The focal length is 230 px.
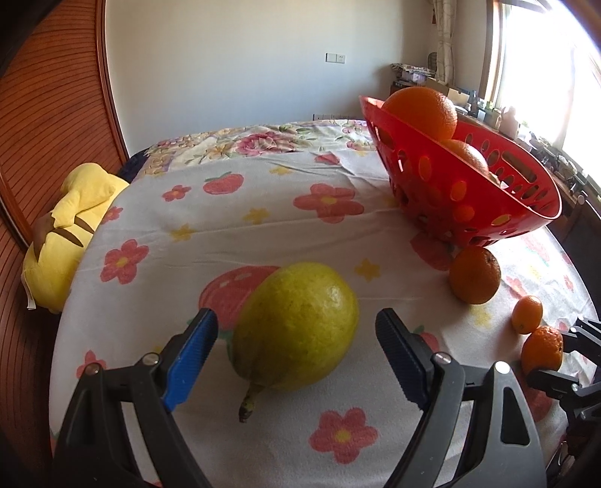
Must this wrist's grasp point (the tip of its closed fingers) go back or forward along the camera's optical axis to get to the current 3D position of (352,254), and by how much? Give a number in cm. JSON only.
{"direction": "forward", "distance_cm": 5.1}

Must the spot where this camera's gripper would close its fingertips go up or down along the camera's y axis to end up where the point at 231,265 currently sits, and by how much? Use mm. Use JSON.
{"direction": "up", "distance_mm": 23}

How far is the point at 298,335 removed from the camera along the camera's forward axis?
0.083 meters

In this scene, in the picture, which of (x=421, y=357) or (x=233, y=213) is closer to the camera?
(x=421, y=357)

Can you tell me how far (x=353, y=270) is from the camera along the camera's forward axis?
0.171 meters

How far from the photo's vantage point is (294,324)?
0.085 metres

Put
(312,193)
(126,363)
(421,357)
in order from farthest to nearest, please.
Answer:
(312,193) > (126,363) > (421,357)

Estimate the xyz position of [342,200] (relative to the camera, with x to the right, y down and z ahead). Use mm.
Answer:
(46, -50, 232)

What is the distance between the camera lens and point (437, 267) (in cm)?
17.3

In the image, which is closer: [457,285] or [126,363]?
[126,363]

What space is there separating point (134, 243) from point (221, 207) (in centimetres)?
9.8

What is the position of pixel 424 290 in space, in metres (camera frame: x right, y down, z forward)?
(0.097, 0.032, 0.158)

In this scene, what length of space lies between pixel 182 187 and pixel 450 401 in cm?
30.3

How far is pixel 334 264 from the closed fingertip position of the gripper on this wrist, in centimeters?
5.7

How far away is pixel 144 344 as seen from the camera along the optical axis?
0.122 metres

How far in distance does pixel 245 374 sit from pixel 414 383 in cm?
6.9

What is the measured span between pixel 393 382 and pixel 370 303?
0.190 feet

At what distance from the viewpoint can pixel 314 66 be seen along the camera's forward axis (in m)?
1.477

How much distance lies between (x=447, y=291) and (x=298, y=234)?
13.5cm

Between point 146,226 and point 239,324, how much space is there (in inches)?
7.03

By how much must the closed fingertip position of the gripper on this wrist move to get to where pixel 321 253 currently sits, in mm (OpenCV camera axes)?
(18, -31, 51)

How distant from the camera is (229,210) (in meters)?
0.217

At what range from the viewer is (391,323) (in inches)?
3.82

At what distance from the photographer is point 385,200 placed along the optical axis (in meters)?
0.236

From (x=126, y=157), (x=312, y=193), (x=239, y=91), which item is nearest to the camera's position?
(x=312, y=193)

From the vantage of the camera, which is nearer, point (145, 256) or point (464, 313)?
point (464, 313)

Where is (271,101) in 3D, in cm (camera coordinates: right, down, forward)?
(-23.3, -125.2, 165.8)
